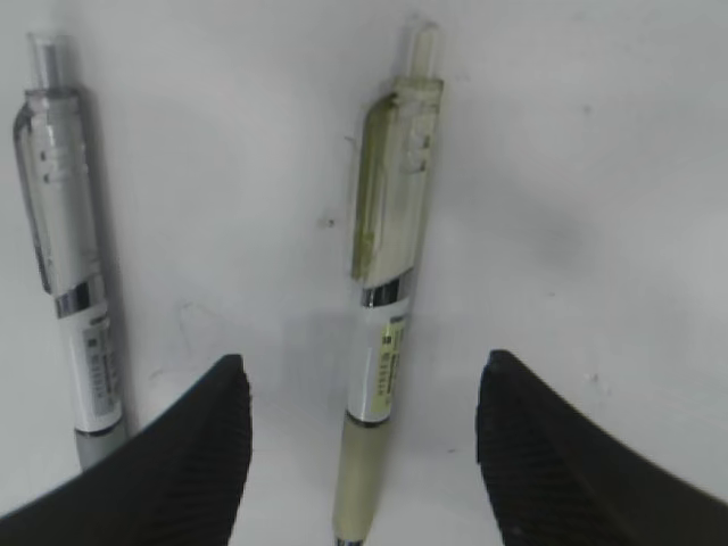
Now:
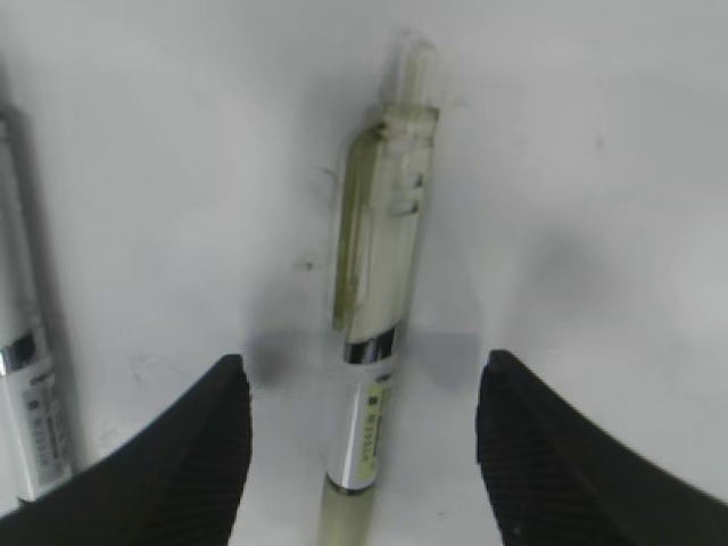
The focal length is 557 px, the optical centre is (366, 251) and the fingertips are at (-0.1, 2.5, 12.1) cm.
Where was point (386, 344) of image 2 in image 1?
[396, 288]
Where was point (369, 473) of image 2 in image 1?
[384, 408]
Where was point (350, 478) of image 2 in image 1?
[367, 411]
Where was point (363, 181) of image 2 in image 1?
[378, 144]
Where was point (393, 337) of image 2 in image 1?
[404, 282]
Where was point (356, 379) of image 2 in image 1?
[371, 321]
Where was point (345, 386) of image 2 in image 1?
[362, 327]
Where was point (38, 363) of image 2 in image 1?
[96, 306]
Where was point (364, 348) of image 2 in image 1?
[379, 292]
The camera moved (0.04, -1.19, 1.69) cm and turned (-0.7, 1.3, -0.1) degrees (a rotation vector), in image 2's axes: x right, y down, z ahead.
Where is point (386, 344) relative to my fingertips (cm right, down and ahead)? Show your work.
Match in image 1: (396, 288)
Lens distortion: small
Corrected for the turn = (396, 288) rotated by (0.7, -1.3, 0.1) degrees = (383, 281)
Disparity in y = 281 − 344 = -63 px
Pixels from centre = 281 − 251 = 30 px
Depth = (focal length × move down − pixels from centre × move ahead) / disparity = (557 × (-1.19) − 30 × 1.69) / (-63) = (-662.83 − 50.7) / (-63) = -713.53 / (-63) = 11.3 cm
Right of the camera = (x − centre x) × depth / focal length = (386 − 366) × 11.3 / 557 = 0.4 cm
Down from the camera = (y − centre y) × depth / focal length = (344 − 251) × 11.3 / 557 = 1.9 cm
From the fingertips = (right, down, depth) − fingertips = (0.4, 1.9, 11.3) − (-0.1, 2.5, 12.1) = (0.5, -0.6, -0.8) cm
Would the fingertips close on that exact spot? yes
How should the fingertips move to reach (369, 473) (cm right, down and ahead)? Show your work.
Match in image 1: (384, 408)
Lens distortion: small
Corrected for the turn = (384, 408) rotated by (0.7, -1.3, 0.1) degrees = (371, 401)
Disparity in y = 401 − 473 = -72 px
Pixels from centre = 401 − 251 = 150 px
Depth = (focal length × move down − pixels from centre × move ahead) / disparity = (557 × (-1.19) − 150 × 1.69) / (-72) = (-662.83 − 253.5) / (-72) = -916.33 / (-72) = 12.7 cm
Right of the camera = (x − centre x) × depth / focal length = (369 − 366) × 12.7 / 557 = 0.1 cm
Down from the camera = (y − centre y) × depth / focal length = (473 − 251) × 12.7 / 557 = 5.1 cm
From the fingertips = (right, down, depth) − fingertips = (0.1, 5.1, 12.7) − (-0.1, 2.5, 12.1) = (0.2, 2.6, 0.6) cm
Would the fingertips close on that exact spot? no
